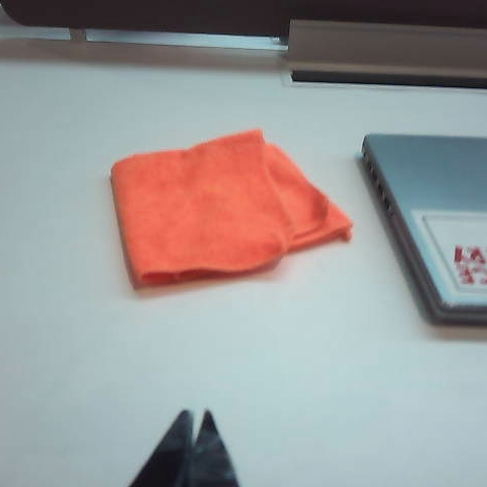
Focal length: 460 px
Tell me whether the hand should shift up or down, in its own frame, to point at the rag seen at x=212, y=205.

down

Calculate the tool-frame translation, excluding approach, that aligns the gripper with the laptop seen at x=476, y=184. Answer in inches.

7.9 in to the right, 2.5 in down

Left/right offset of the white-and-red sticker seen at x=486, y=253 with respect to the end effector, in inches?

6.8 in to the right

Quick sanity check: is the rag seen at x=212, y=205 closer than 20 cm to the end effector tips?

no

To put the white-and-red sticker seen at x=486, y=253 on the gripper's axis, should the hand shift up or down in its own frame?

down

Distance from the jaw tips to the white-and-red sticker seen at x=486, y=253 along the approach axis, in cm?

20.8 cm

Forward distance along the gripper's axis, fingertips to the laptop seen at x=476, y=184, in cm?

29.7 cm

